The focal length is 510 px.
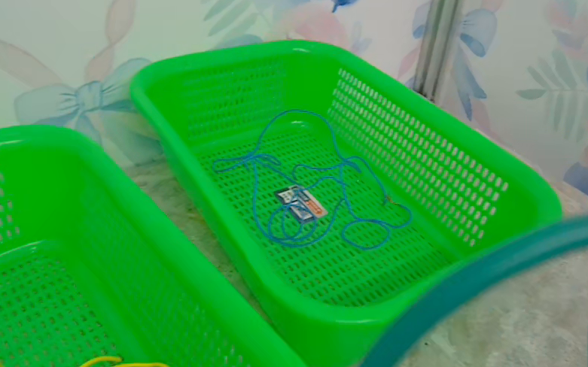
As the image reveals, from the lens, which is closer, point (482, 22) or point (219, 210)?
point (219, 210)

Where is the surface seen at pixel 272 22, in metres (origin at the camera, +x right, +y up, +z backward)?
(-0.026, 0.182, -0.600)

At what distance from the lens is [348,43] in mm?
687

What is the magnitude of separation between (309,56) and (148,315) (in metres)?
0.35

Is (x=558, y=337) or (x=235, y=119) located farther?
(x=235, y=119)

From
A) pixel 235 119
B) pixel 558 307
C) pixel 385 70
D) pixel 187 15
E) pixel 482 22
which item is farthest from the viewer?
pixel 385 70

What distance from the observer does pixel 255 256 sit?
0.33m

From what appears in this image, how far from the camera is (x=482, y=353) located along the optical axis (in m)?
0.40

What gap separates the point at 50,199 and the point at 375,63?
481mm

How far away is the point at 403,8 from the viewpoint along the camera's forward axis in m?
0.71

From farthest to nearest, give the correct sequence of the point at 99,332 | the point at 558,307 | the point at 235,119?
the point at 235,119 → the point at 558,307 → the point at 99,332

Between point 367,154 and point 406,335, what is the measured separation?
20.65 inches

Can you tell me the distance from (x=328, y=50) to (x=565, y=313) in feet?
1.17

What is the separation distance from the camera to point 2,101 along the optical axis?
472 millimetres

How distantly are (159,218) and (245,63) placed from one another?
27.1 centimetres

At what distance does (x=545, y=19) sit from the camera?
0.63 metres

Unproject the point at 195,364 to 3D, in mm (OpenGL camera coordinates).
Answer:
(-63, -107, -324)

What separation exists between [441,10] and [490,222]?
1.243 feet

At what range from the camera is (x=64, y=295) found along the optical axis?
405mm

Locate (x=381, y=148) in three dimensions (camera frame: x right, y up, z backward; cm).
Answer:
(9.6, 3.7, -55.9)

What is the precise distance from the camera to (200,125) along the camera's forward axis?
1.847ft

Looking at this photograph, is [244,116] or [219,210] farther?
[244,116]

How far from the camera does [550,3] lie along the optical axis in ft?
2.02
